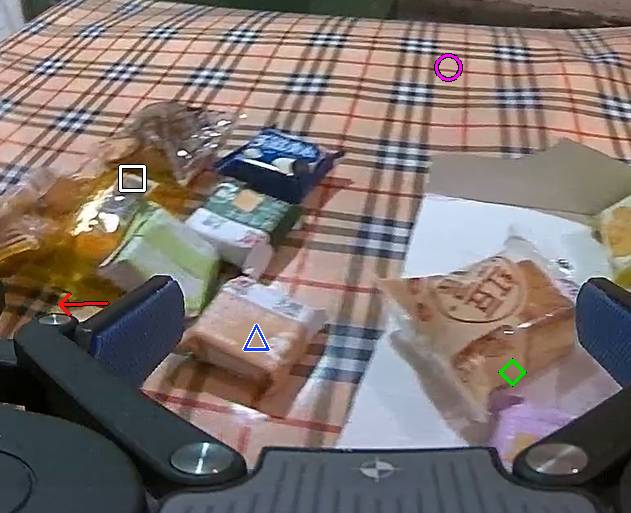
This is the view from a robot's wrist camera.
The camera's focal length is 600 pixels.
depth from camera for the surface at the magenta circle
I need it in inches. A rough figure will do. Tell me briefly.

The camera is 22 in from the surface at the magenta circle.

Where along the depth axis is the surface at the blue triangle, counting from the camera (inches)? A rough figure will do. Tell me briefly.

The surface at the blue triangle sits about 12 in away.

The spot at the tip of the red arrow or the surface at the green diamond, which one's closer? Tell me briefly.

The surface at the green diamond is closest.

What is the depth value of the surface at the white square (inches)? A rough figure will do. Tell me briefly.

It's 15 in away.

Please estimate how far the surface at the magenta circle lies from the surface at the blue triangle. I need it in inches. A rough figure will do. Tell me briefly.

About 15 in, straight-line.

